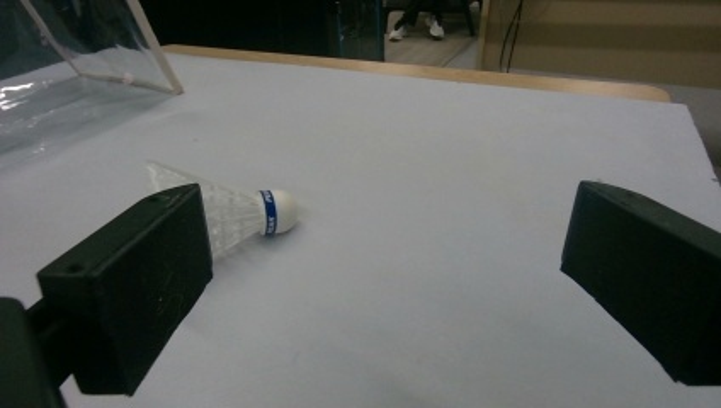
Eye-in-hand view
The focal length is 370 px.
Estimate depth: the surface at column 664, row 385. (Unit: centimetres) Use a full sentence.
The surface at column 664, row 385 is at a depth of 14 centimetres.
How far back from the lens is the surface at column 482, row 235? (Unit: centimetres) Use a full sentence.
The surface at column 482, row 235 has a depth from the camera of 21 centimetres.
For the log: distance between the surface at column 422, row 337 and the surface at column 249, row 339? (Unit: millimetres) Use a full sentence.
distance from the surface at column 422, row 337 to the surface at column 249, row 339 is roughly 78 millimetres
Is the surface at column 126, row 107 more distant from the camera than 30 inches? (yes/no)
no
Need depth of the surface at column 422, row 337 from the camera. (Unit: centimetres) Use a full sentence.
In this image, the depth of the surface at column 422, row 337 is roughly 16 centimetres.
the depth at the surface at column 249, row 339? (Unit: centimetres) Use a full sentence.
The distance from the camera to the surface at column 249, row 339 is 17 centimetres.
